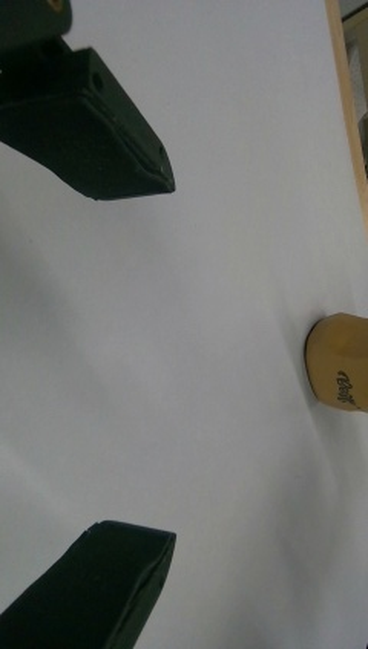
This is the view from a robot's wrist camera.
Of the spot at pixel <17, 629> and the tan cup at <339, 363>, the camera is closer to the spot at pixel <17, 629>.
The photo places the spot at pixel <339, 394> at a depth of 27 centimeters.
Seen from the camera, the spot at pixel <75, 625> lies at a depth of 6 centimeters.
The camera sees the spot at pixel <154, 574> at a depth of 7 centimeters.
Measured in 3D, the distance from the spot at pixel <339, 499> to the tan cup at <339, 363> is 19 centimeters.
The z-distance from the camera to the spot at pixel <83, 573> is 7 centimeters.
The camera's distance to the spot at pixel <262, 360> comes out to 24 centimeters.
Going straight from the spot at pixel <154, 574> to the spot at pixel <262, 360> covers 19 centimeters.
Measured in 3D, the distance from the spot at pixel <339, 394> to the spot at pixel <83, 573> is 25 centimeters.
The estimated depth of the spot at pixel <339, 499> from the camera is 36 centimeters.
